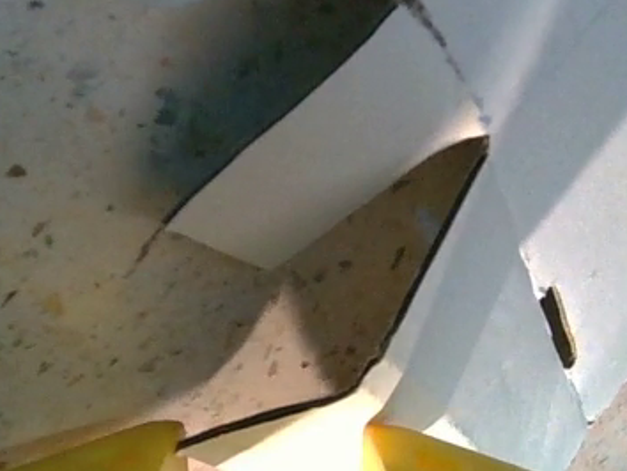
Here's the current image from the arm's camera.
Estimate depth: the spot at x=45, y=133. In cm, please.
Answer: 6.6
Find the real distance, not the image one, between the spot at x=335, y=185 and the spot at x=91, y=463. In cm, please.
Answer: 4.5
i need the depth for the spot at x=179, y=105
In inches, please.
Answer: 2.9
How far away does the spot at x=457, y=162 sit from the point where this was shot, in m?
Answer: 0.114
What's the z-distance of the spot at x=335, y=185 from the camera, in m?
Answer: 0.092
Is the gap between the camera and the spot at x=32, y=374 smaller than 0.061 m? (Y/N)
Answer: N.
